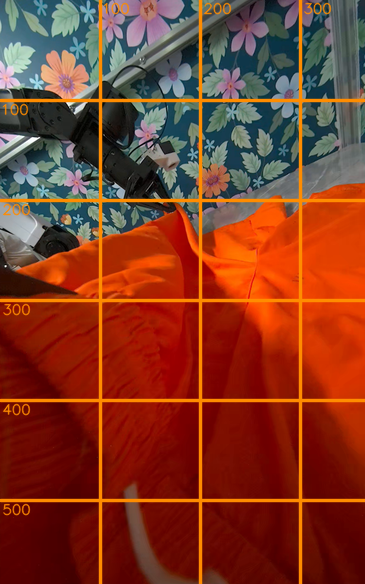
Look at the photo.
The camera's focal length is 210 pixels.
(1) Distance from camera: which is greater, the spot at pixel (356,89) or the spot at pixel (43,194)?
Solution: the spot at pixel (43,194)
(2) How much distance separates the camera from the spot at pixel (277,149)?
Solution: approximately 67.9 cm
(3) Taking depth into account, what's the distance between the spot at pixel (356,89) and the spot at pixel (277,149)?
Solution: approximately 19.9 cm
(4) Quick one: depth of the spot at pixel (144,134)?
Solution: approximately 67.1 cm
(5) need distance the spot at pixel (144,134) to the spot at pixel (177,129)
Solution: approximately 9.4 cm
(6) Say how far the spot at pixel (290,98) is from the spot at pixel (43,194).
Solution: approximately 76.4 cm
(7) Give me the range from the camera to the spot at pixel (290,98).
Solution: approximately 62.2 cm
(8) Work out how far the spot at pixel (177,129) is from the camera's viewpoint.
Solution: approximately 66.3 cm
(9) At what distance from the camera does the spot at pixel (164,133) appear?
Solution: approximately 66.9 cm
